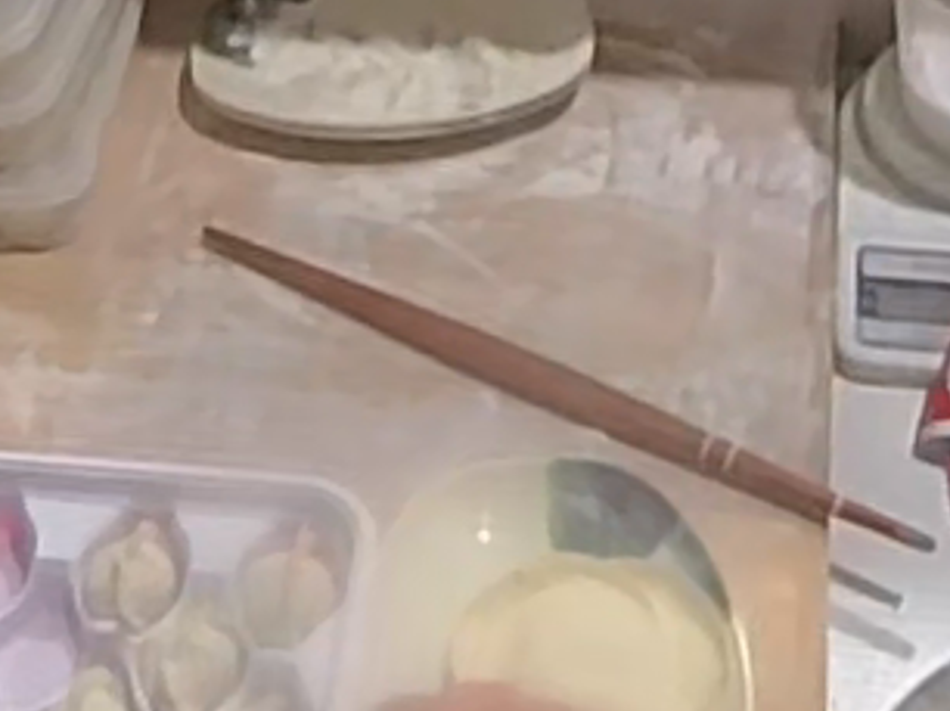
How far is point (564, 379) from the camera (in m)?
0.743
